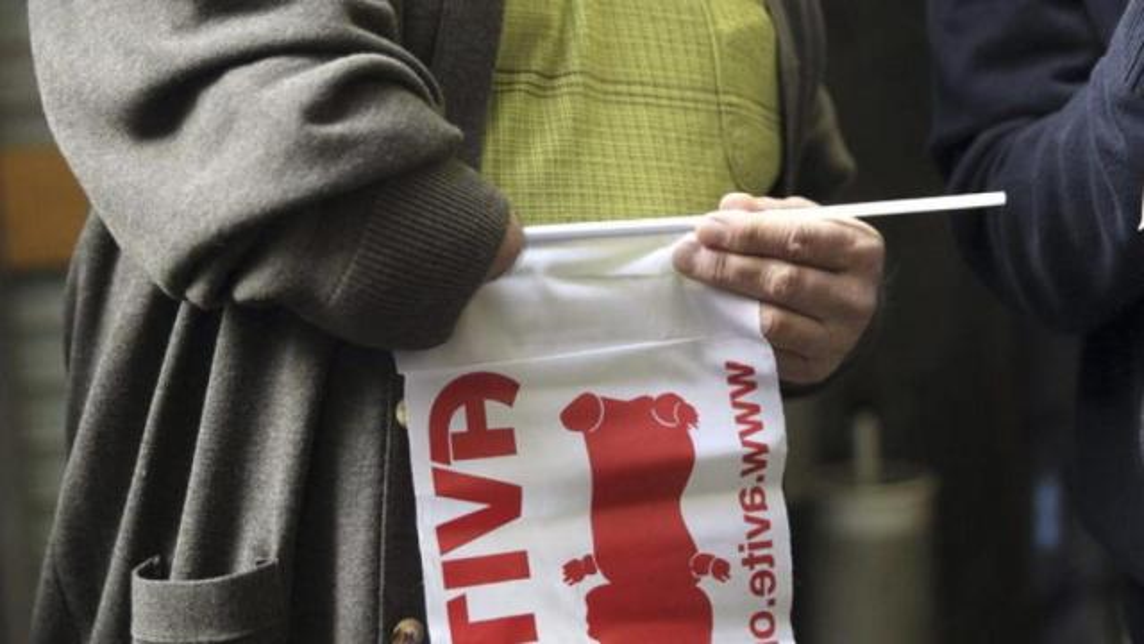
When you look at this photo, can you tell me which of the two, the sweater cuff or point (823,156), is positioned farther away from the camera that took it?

point (823,156)

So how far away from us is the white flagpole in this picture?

about 40.1 inches

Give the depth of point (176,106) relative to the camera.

about 37.0 inches

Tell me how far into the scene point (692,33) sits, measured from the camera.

about 43.5 inches

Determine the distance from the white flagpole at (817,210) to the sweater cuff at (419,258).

about 8.7 inches

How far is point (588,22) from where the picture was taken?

about 41.9 inches

